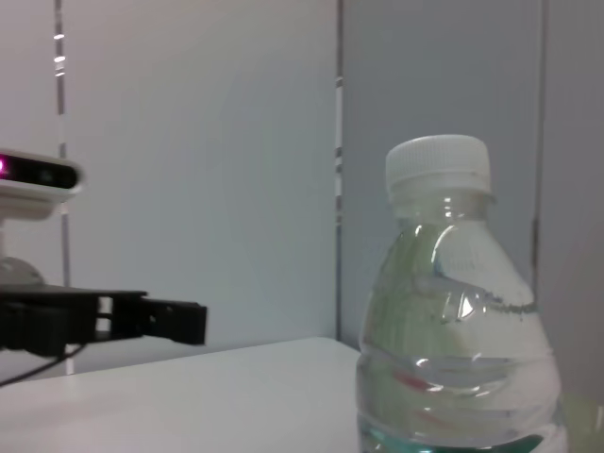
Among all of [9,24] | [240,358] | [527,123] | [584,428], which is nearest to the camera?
[584,428]

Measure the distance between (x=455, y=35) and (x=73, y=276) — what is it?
22.35 inches

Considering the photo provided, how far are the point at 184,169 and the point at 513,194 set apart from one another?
17.69 inches

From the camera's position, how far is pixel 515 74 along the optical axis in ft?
1.881

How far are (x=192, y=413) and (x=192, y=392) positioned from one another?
0.064m

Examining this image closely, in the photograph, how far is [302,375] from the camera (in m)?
0.745

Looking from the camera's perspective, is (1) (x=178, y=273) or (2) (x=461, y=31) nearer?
(2) (x=461, y=31)

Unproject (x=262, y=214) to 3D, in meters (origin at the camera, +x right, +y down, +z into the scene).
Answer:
(-0.069, -0.020, 0.864)

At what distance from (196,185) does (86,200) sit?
14.8 cm

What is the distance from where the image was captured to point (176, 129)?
2.627ft

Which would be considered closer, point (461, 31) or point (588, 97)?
point (588, 97)

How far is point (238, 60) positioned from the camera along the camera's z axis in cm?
82.7

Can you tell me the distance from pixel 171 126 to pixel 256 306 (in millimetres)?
293

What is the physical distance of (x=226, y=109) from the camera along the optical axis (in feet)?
2.711

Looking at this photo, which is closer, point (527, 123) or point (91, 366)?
point (527, 123)

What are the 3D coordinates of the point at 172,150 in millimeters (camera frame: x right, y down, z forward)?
(-190, -108, 802)

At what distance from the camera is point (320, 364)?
784mm

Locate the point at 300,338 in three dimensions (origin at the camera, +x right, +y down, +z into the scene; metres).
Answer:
(-0.012, 0.175, 0.908)

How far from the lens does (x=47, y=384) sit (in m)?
0.722

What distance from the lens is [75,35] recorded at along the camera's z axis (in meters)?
0.740

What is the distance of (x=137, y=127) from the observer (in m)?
0.780

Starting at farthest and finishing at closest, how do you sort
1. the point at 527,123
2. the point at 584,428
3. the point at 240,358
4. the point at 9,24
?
the point at 240,358 → the point at 9,24 → the point at 527,123 → the point at 584,428

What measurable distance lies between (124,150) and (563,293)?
0.567 meters
